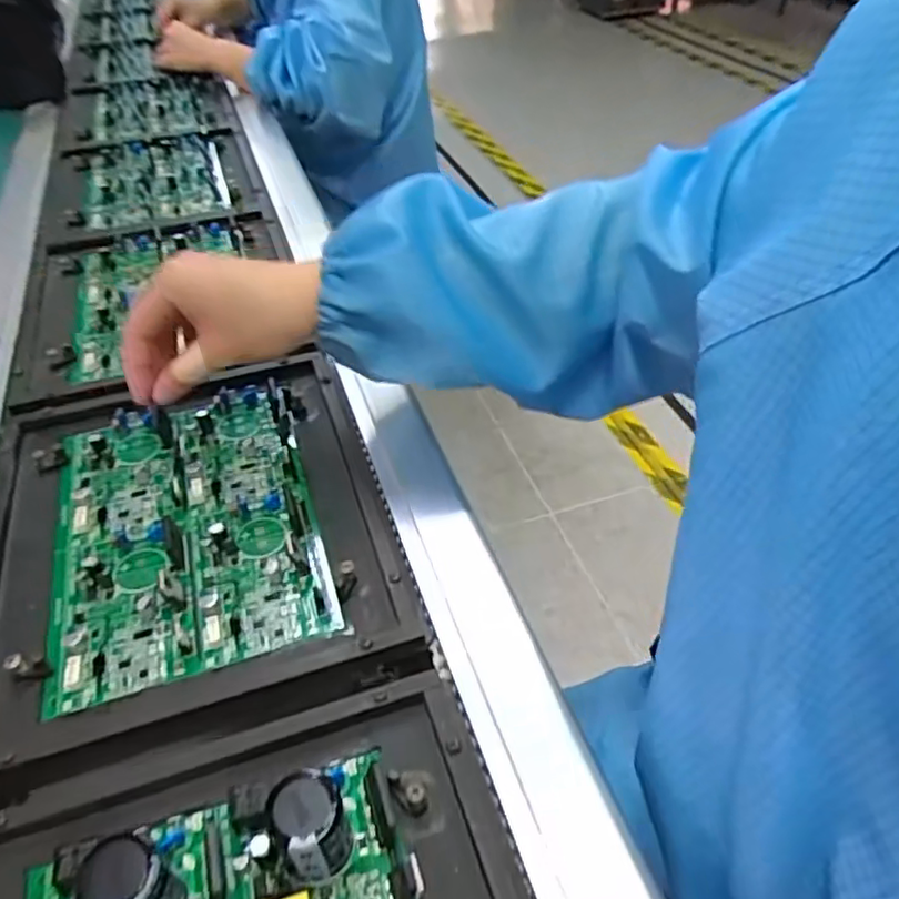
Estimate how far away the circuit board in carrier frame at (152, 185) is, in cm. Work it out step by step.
Edge pixels: (44, 205), (249, 176)
Real size ≈ 23.5 cm
Size in the image = √((249 - 44)² + (205 - 176)²) = 207 px
Focal length ≈ 700 px
Depth = focal length · real size / size in the image = 700 · 23.5 / 207 = 79.5 cm
